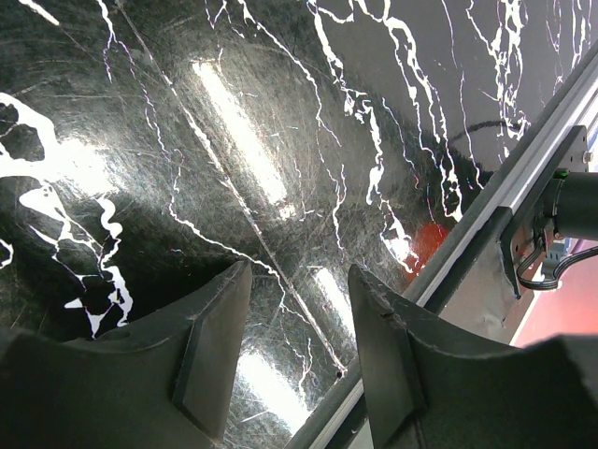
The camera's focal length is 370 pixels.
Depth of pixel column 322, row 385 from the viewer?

Approximately 194 millimeters.

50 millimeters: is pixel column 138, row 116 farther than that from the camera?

yep

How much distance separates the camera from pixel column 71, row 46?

Approximately 107 millimeters.

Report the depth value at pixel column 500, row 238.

303 millimeters from the camera.

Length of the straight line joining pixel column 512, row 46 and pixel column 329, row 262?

The distance is about 238 millimeters.

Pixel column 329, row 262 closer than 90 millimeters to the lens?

nope

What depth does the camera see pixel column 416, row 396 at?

I'd say 68 millimeters.

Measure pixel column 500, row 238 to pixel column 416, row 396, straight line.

Roughly 277 millimeters.

